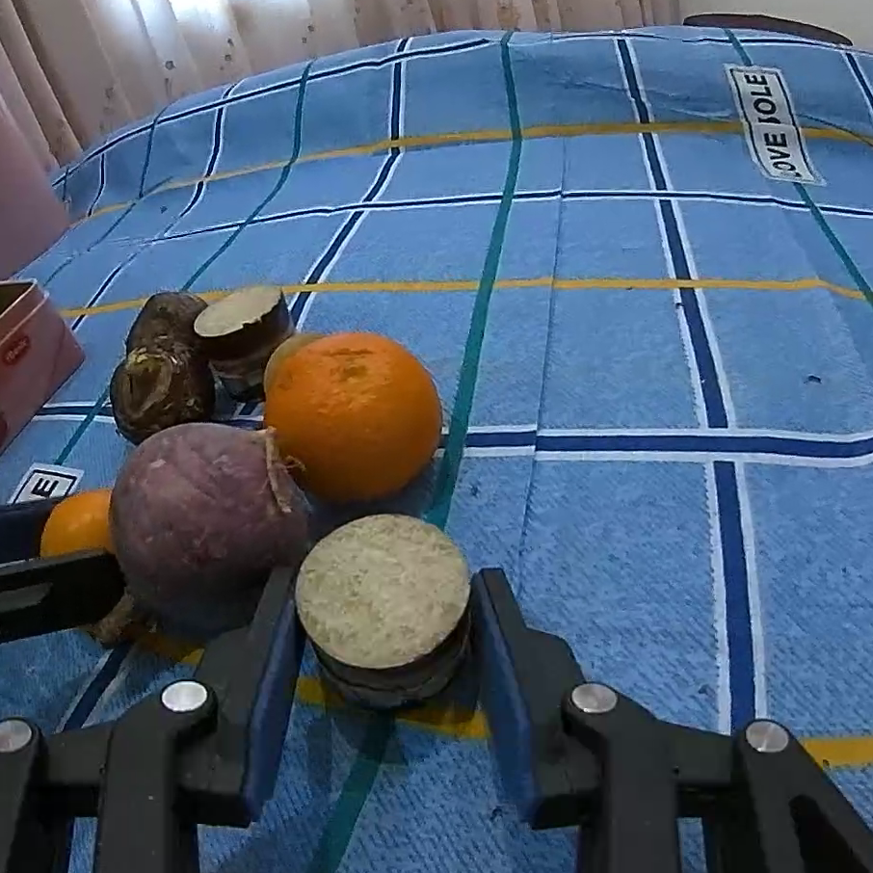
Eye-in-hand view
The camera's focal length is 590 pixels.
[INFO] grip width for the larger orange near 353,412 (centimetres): 4.6
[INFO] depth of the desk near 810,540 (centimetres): 11.0
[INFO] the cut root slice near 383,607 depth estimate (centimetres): 10.3
